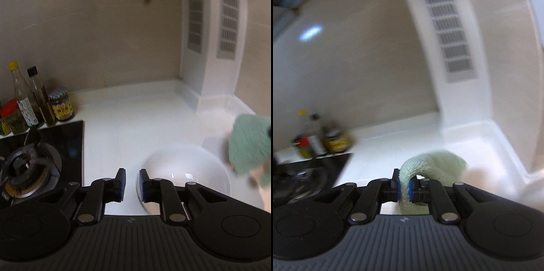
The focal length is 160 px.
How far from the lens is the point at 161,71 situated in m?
0.521

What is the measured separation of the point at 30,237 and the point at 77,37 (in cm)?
49.5

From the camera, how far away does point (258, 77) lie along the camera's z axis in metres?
0.330

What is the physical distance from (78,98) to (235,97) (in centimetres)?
54.7

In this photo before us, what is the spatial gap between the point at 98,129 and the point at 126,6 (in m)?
0.385

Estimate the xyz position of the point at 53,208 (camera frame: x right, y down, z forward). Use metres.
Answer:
(-0.039, 0.035, 0.061)

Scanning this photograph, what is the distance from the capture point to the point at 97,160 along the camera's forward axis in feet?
1.151

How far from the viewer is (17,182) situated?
24.9 cm

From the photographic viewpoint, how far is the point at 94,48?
1.371ft

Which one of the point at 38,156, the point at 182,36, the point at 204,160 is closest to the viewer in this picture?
the point at 204,160

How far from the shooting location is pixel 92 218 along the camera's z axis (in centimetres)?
6.0

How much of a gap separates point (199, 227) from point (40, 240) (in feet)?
0.210

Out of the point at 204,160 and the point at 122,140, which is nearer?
the point at 204,160

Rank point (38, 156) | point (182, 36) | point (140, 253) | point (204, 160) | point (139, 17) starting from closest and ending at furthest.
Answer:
point (140, 253)
point (204, 160)
point (38, 156)
point (139, 17)
point (182, 36)

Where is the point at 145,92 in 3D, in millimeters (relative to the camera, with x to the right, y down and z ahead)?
(37, -155, 550)

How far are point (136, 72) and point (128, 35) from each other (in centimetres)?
13.5

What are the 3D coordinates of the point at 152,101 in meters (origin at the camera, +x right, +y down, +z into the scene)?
(0.058, -0.115, 0.528)

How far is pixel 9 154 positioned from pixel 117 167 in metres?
0.344

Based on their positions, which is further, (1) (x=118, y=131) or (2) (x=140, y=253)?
(1) (x=118, y=131)

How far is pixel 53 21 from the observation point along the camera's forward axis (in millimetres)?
320

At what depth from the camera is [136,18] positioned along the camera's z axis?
37.8 cm

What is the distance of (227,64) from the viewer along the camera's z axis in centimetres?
38.5

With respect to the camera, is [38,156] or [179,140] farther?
[179,140]
